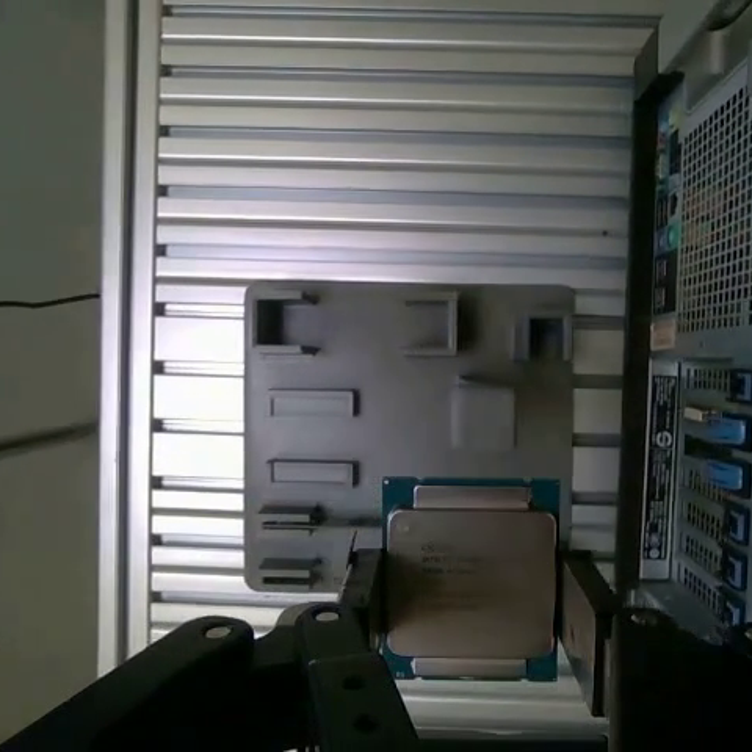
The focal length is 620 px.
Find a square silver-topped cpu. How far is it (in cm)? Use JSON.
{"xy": [472, 572], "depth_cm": 15.7}
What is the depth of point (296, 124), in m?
0.41
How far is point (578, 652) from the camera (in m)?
0.14
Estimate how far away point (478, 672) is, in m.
0.16
